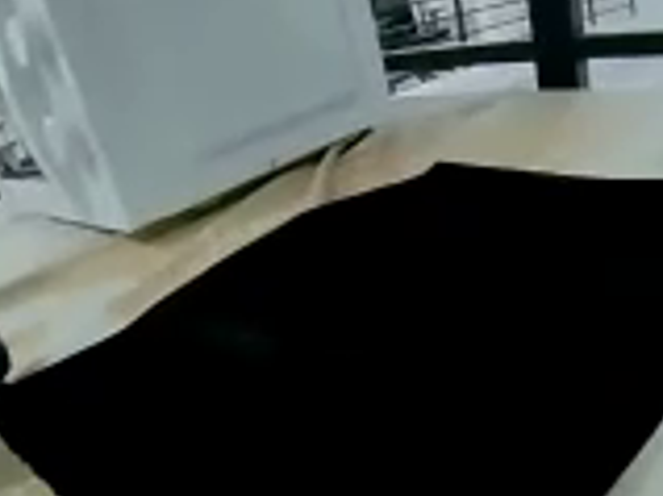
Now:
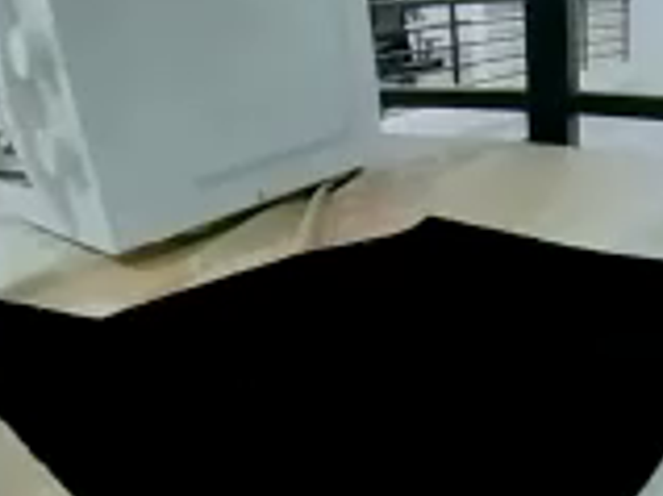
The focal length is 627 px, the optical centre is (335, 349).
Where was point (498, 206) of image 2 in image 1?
[509, 146]
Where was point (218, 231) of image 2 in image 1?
[231, 201]
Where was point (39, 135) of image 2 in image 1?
[46, 124]
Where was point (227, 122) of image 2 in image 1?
[231, 92]
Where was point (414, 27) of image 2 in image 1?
out of view
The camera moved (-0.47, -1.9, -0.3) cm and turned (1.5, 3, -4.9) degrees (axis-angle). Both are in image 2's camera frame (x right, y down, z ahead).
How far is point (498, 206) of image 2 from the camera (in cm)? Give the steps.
Same point in image 1: (509, 146)
Lens distortion: too large to triangulate
Depth ≈ 48.1 cm
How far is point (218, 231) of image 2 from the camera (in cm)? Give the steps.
Same point in image 1: (231, 201)
Lens distortion: small
Corrected for the turn = (231, 201) rotated by (-1.5, -3, 4.9) degrees = (210, 207)
Disparity in y = 207 - 231 = -24 px
Pixels from centre = 207 - 349 = -142 px
Depth = (focal length · move down - pixels from centre · move ahead) / disparity = (627 · (-1.9) - (-142) · (-0.3)) / (-24) = (-1191.3 - 42.6) / (-24) = -1233.9 / (-24) = 51.4 cm
